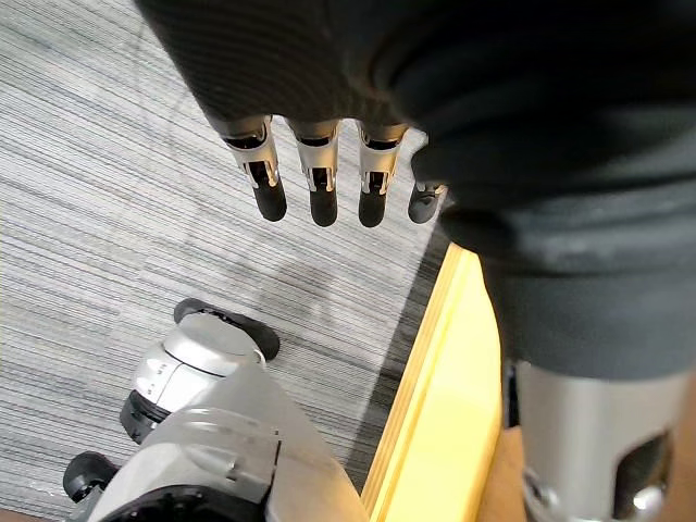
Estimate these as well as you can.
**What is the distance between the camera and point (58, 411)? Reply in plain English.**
Along the camera's viewing axis, point (58, 411) is 48.7cm out.

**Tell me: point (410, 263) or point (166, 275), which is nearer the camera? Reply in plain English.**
Of point (410, 263) and point (166, 275), the lower depth value goes to point (166, 275).

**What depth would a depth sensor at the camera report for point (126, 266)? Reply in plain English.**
In this image, the depth of point (126, 266) is roughly 51.2cm.

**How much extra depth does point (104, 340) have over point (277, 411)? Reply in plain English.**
The depth gap between point (277, 411) and the farther point (104, 340) is 32.4cm.

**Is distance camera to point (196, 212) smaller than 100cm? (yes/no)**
yes

